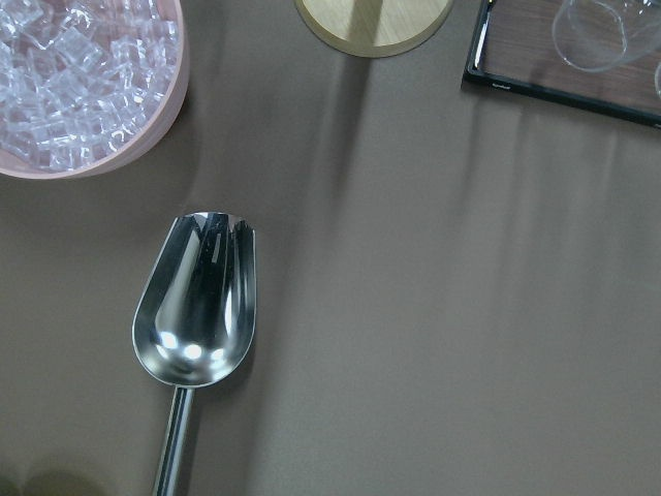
Operator: the camera and the point at (481, 239) more than 7 inches apart?
Robot: yes
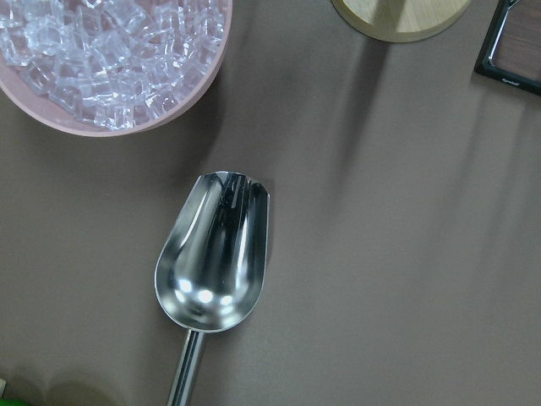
Operator: the camera and the scoop seen at (215, 262) more than 7.2 inches apart?
Robot: yes
